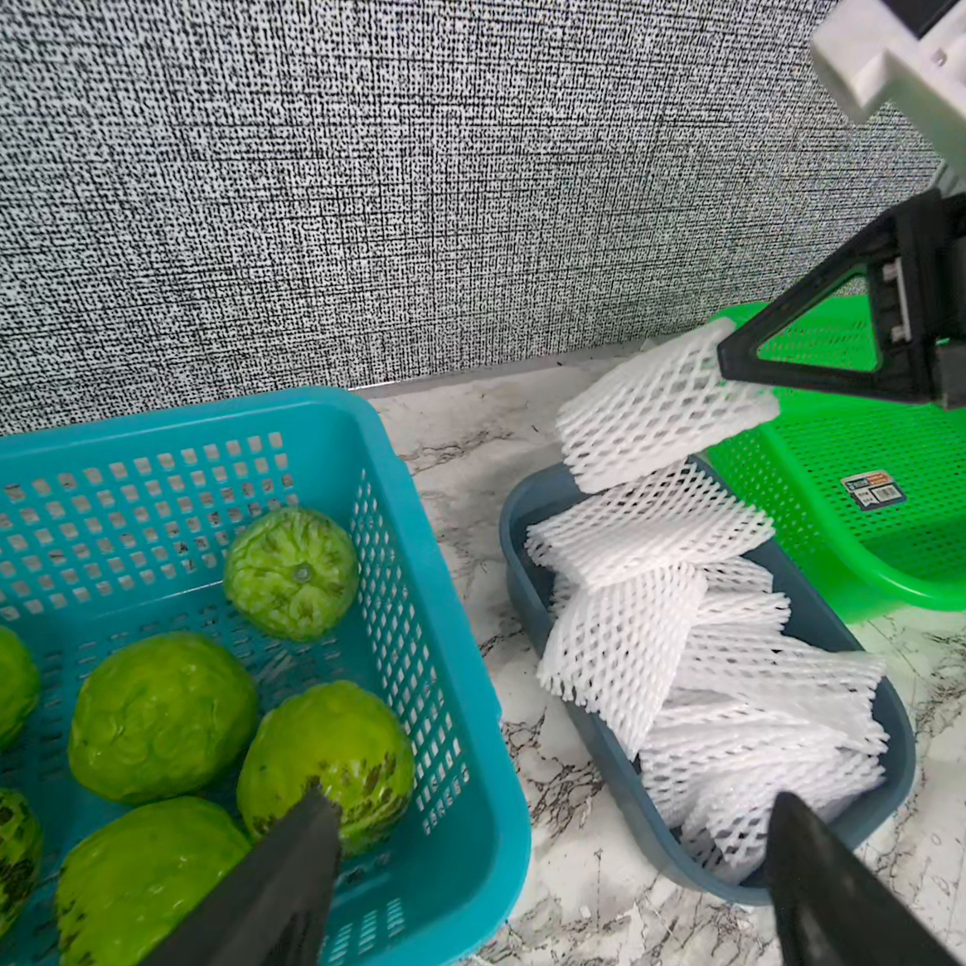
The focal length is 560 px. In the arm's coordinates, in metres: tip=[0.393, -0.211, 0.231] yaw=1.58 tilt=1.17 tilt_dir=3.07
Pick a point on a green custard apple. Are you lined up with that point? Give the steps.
Green custard apple: pixel (331, 740)
Going straight down, the gripper lands at: (476, 905)
Error right in the picture ≈ -0.062 m
Error up in the picture ≈ 0.055 m
Picture right, in the arm's axes = (cos(yaw), sin(yaw)) = (cos(1.58), sin(1.58)) = (-0.009, 1.000)
Picture up, in the arm's axes = (-sin(yaw), cos(yaw)) = (-1.000, -0.009)
Move = error right × picture right + error up × picture up = -0.062 × (-0.009, 1.000) + 0.055 × (-1.000, -0.009) = (-0.054, -0.062) m
Target = tip + move = (0.393, -0.211) + (-0.054, -0.062) = (0.339, -0.273) m
Length of the move = √((-0.054)² + (-0.062)²) = 0.082 m
Lined up (within 0.02 m)? 0.082 ≥ 0.02, so no
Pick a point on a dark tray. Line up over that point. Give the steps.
Dark tray: pixel (546, 492)
Going straight down, the gripper lands at: (476, 905)
Error right in the picture ≈ 0.035 m
Error up in the picture ≈ 0.210 m
Picture right, in the arm's axes = (cos(yaw), sin(yaw)) = (cos(1.58), sin(1.58)) = (-0.009, 1.000)
Picture up, in the arm's axes = (-sin(yaw), cos(yaw)) = (-1.000, -0.009)
Move = error right × picture right + error up × picture up = 0.035 × (-0.009, 1.000) + 0.210 × (-1.000, -0.009) = (-0.210, 0.033) m
Target = tip + move = (0.393, -0.211) + (-0.210, 0.033) = (0.183, -0.178) m
Length of the move = √((-0.210)² + 0.033²) = 0.213 m
Lined up already (within 0.02 m)? 0.213 ≥ 0.02, so no
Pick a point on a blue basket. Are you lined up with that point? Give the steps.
Blue basket: pixel (65, 533)
Going straight down, the gripper lands at: (476, 905)
Error right in the picture ≈ -0.216 m
Error up in the picture ≈ 0.149 m
Picture right, in the arm's axes = (cos(yaw), sin(yaw)) = (cos(1.58), sin(1.58)) = (-0.009, 1.000)
Picture up, in the arm's axes = (-sin(yaw), cos(yaw)) = (-1.000, -0.009)
Move = error right × picture right + error up × picture up = -0.216 × (-0.009, 1.000) + 0.149 × (-1.000, -0.009) = (-0.147, -0.217) m
Target = tip + move = (0.393, -0.211) + (-0.147, -0.217) = (0.246, -0.428) m
Length of the move = √((-0.147)² + (-0.217)²) = 0.262 m
Lined up (within 0.02 m)? 0.262 ≥ 0.02, so no
